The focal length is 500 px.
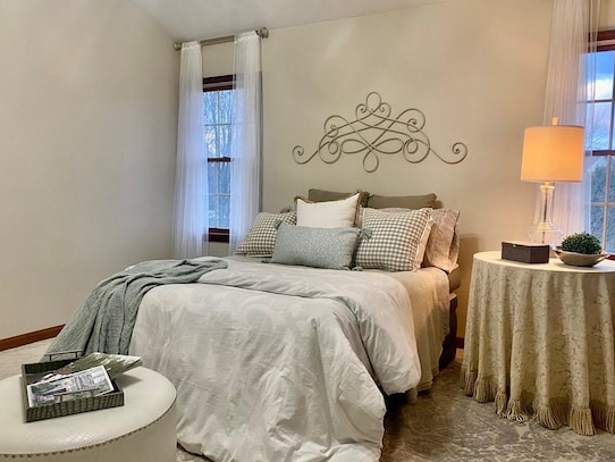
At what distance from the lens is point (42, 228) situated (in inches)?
142

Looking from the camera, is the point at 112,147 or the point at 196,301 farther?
the point at 112,147

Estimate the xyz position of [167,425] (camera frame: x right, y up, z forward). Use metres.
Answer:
(-0.45, -0.62, 1.59)

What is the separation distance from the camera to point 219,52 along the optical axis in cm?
454

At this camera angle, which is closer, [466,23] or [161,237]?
[466,23]

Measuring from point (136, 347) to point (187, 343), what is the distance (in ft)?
0.98

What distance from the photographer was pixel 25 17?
341 cm

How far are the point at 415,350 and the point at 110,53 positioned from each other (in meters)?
3.40

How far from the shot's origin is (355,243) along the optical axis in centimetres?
294

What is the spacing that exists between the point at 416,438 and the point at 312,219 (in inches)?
60.0

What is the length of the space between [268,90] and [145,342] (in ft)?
8.92

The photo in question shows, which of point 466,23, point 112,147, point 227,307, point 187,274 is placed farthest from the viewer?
point 112,147

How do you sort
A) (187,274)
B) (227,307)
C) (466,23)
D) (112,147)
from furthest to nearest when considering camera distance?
(112,147), (466,23), (187,274), (227,307)

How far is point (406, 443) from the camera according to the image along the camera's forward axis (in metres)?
2.17

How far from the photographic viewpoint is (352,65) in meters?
3.88

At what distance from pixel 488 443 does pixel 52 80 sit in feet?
11.9

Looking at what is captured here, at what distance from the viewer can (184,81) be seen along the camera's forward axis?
182 inches

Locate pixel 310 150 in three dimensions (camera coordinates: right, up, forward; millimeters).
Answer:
(23, 668, 4115)

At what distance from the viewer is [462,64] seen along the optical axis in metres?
3.47

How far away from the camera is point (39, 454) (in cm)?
133

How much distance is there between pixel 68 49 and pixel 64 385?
3.03m

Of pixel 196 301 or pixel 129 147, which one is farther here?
pixel 129 147

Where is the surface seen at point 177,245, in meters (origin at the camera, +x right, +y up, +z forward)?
(-1.22, -0.14, 4.66)
